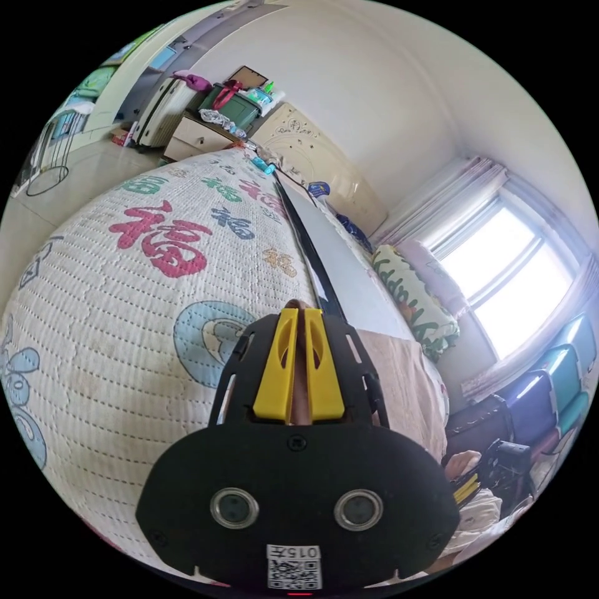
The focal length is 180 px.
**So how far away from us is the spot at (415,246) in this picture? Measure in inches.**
61.7 in, roughly.

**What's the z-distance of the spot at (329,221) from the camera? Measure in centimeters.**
The spot at (329,221) sits about 130.3 cm away.

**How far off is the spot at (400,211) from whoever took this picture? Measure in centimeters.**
I'd say 225.1 cm.

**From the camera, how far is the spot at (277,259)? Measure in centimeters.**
Roughly 32.0 cm.

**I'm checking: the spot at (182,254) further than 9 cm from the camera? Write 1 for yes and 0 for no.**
1

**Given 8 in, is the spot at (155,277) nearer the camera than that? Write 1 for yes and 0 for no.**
1

